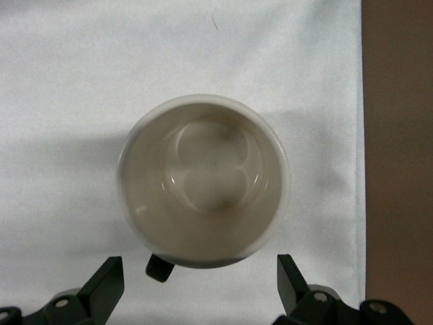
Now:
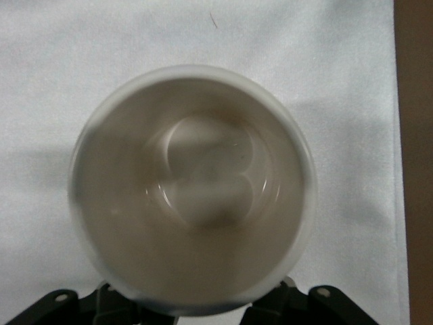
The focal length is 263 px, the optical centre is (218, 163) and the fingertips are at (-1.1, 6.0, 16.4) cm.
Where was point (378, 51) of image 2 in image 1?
[346, 52]
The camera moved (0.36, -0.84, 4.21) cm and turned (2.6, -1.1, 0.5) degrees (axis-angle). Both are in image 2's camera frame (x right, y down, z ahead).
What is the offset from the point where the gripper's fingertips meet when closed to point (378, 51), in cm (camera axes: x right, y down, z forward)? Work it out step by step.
Same point in image 1: (346, 52)
Lens distortion: small
Corrected for the turn = (346, 52) rotated by (-2.6, 1.1, -0.5) degrees = (349, 64)
Shift in x = 349 - 378 = -29 px
Pixels from centre = 349 - 218 = 131 px
Depth = (focal length * move right - pixels from centre * move ahead) / shift = (263 * 0.36 - 131 * 4.21) / (-29) = (94.68 - 551.51) / (-29) = -456.83 / (-29) = 15.8 cm
Right of the camera: about 9.8 cm
Down from the camera: about -6.9 cm
From the fingertips = (right, down, depth) - fingertips = (9.8, -6.9, 15.8) - (-1.1, 6.0, 16.4) = (10.9, -12.9, -0.6) cm
Would the fingertips close on that exact spot? no
